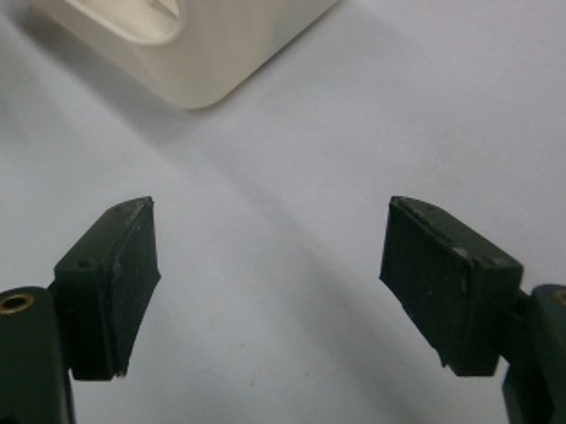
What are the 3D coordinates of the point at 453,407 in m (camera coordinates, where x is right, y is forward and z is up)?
(0.051, 0.121, -0.059)

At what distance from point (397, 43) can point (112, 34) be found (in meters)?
0.14

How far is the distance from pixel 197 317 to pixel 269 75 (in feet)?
0.43

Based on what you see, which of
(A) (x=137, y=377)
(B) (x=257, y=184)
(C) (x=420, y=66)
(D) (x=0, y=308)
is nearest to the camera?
(D) (x=0, y=308)

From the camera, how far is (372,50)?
0.672ft

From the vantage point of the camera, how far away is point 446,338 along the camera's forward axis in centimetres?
7.9

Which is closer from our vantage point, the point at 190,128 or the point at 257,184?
the point at 257,184

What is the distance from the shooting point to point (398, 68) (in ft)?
0.64

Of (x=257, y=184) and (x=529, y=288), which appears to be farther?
(x=257, y=184)

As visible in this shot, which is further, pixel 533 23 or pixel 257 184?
pixel 533 23

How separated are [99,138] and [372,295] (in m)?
0.16

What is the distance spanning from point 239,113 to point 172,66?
4.5cm

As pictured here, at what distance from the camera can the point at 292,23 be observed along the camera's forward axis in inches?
7.80

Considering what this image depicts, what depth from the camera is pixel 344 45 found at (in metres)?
0.21

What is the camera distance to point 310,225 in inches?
6.24

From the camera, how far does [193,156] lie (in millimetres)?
185

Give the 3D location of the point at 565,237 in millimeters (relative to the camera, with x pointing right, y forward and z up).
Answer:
(98, 143, -9)

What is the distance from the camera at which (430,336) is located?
84mm

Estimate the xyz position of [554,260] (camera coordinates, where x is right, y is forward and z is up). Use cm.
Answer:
(9.3, 14.0, -1.7)

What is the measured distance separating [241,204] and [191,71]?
63mm

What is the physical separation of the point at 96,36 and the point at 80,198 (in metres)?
0.09

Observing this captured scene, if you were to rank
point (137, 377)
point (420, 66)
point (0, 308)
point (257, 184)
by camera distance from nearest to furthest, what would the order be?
point (0, 308), point (137, 377), point (257, 184), point (420, 66)

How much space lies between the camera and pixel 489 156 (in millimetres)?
164
